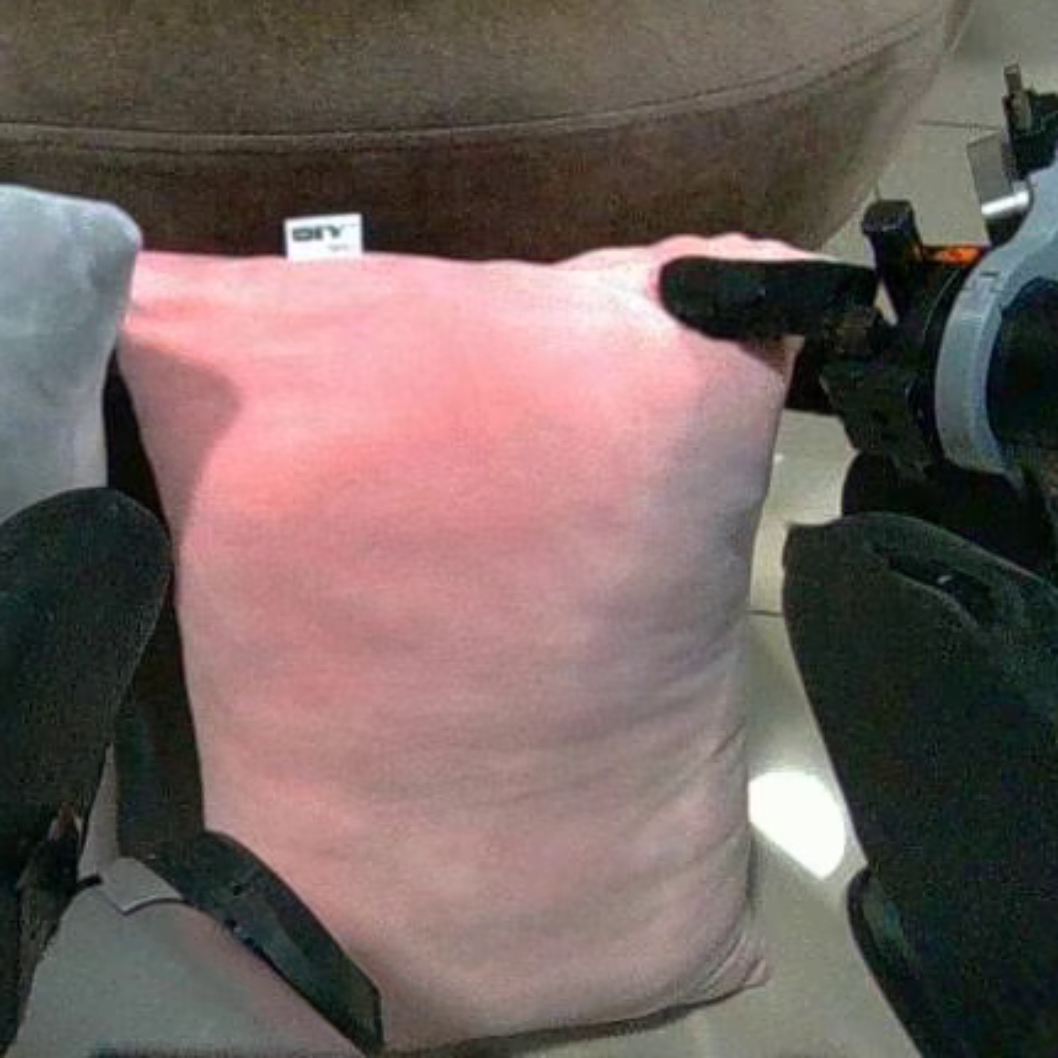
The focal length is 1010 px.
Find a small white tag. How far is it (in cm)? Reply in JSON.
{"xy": [330, 234], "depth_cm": 37.6}
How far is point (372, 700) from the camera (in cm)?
37.2
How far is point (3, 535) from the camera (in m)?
0.084
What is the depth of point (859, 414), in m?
0.325
